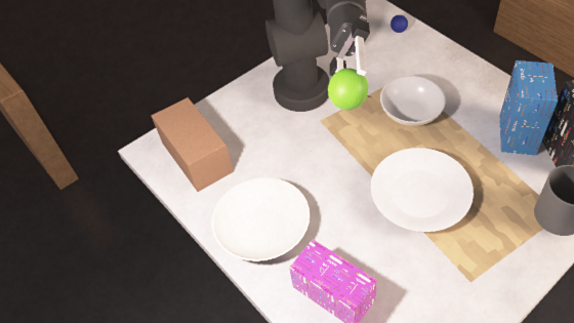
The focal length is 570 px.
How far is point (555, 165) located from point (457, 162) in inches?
7.74

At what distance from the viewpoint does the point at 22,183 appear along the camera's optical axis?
2348mm

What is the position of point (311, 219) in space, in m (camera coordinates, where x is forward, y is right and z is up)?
(1.058, 0.045, -0.107)

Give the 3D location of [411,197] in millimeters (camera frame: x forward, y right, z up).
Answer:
(1061, 233, -68)

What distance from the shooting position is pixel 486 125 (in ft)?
3.80

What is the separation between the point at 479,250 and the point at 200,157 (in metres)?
0.53

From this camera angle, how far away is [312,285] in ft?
2.99

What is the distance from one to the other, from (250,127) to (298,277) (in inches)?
15.55

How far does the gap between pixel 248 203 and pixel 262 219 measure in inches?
1.73

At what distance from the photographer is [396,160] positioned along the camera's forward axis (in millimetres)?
1101

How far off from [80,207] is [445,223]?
5.355ft

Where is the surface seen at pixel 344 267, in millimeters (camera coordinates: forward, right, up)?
(912, 92, -168)

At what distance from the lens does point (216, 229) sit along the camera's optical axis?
1029 millimetres

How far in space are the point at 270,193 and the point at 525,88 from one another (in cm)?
50.6

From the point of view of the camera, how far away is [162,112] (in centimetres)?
114.0

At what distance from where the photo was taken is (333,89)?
31.77 inches

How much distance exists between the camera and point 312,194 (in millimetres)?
1093

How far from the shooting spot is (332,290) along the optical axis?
89.0 centimetres
